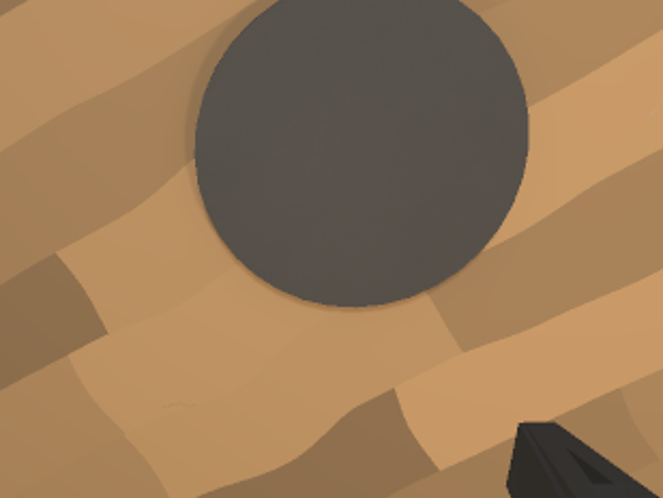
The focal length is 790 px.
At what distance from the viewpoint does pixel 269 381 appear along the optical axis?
24.7 centimetres

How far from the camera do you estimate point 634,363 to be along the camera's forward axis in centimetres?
26.1

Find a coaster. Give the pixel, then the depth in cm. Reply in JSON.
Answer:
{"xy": [361, 140], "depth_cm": 22.3}

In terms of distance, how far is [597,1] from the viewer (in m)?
0.23

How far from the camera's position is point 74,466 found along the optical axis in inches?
9.72

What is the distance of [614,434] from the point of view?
26.8 centimetres

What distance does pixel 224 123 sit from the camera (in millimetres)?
216
